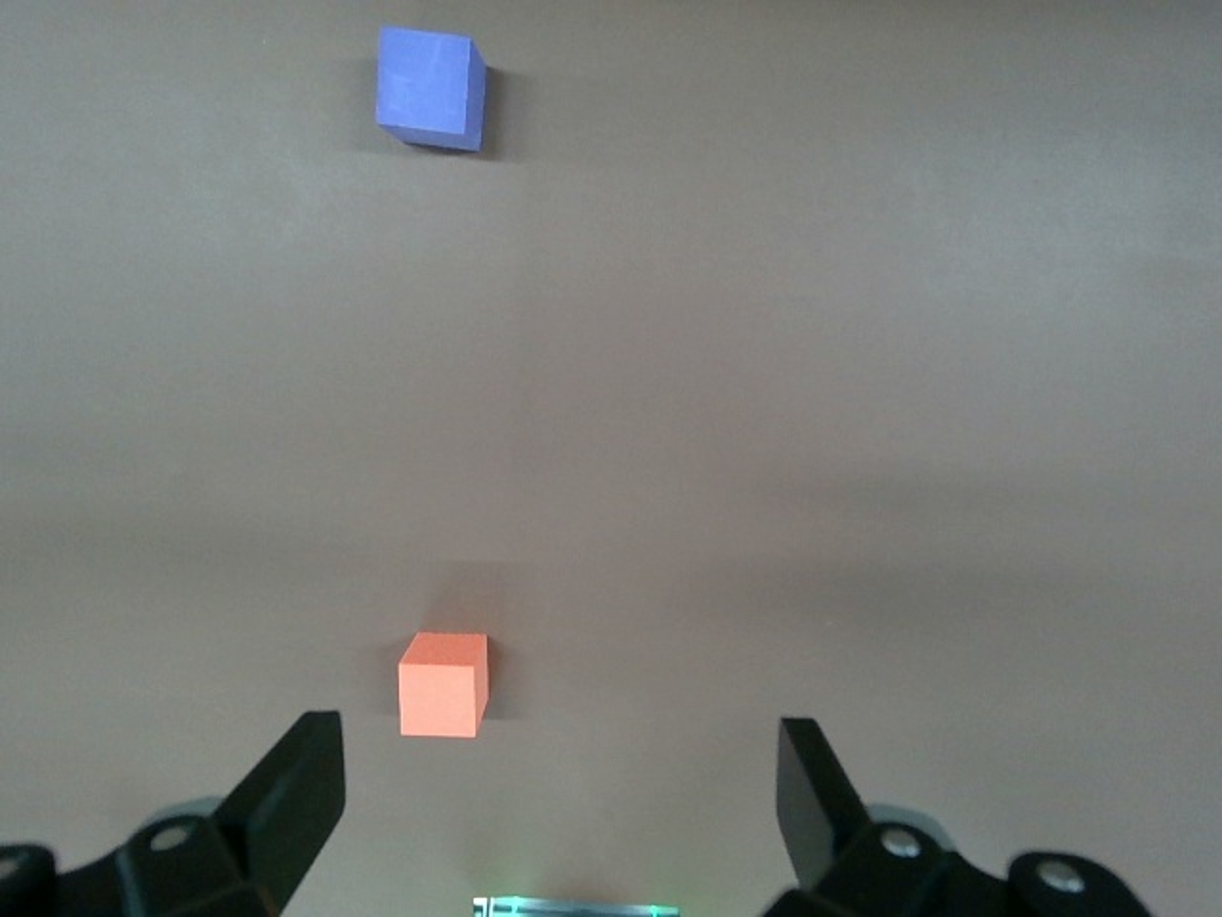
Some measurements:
the orange block at (443, 684) grip opening (m) = 0.07
farther item, the purple block at (430, 86) vs the orange block at (443, 684) = orange block
